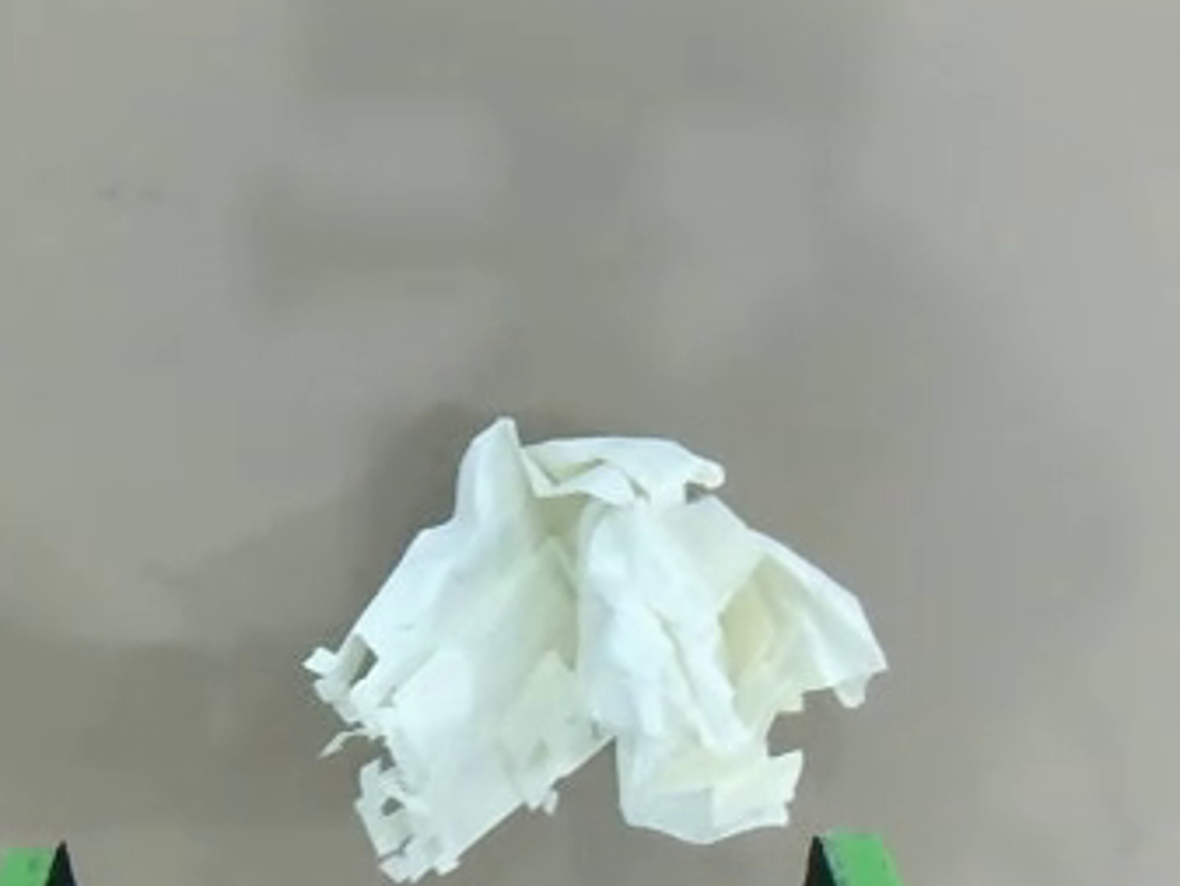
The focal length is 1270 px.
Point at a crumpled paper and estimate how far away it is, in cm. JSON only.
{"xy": [593, 649], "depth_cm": 15.9}
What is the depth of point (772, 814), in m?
0.161
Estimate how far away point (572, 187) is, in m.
0.174
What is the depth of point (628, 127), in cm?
17.2
